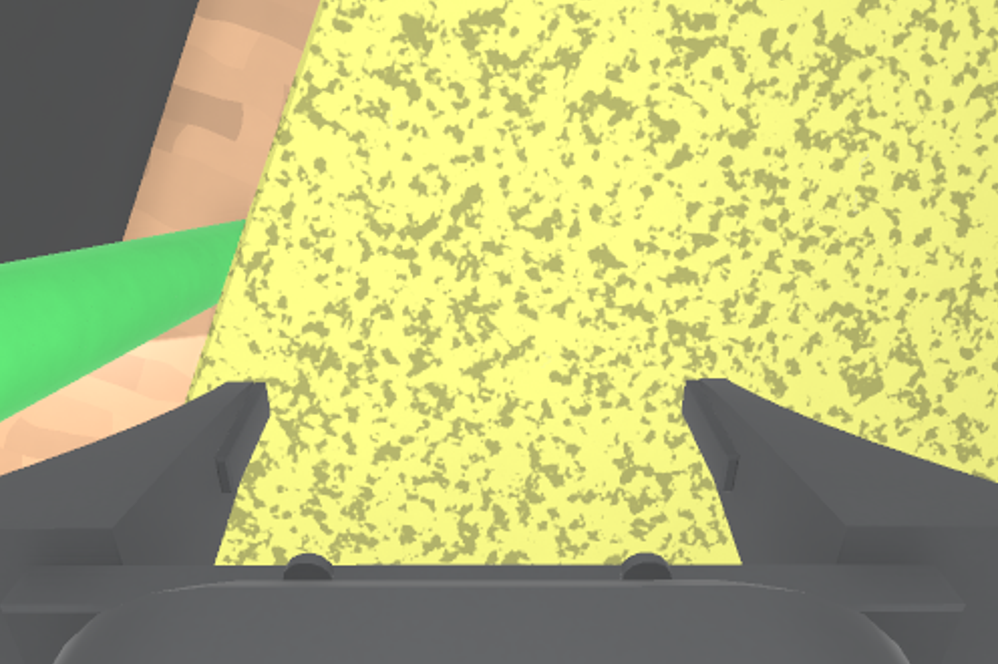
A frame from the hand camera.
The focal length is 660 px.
Lateral offset, tool tip to the spot at pixel (612, 453)? Answer in meters. Tell me briefly. -> Roughly 0.040 metres to the right for the spot at pixel (612, 453).
Lateral offset, tool tip to the spot at pixel (900, 59)? Answer in meters. Tell me briefly. -> Roughly 0.114 metres to the right for the spot at pixel (900, 59).
Lateral offset, tool tip to the spot at pixel (264, 250)? Answer in meters. Tell me briefly. -> Roughly 0.056 metres to the left for the spot at pixel (264, 250).
In the wrist cam, what up/down offset separates the end effector's pointing axis from the spot at pixel (264, 250)? Answer in meters. Tell me briefly. -> You need 0.002 metres up.
If we only count the gripper's forward direction, how far is the spot at pixel (264, 250) from the fingertips? Answer in meters. Tell me briefly. -> I'd say 0.063 metres.
If we only count the gripper's forward direction, how far is the spot at pixel (612, 453) from the fingertips? Answer in meters. Tell me briefly. -> The spot at pixel (612, 453): 0.051 metres.
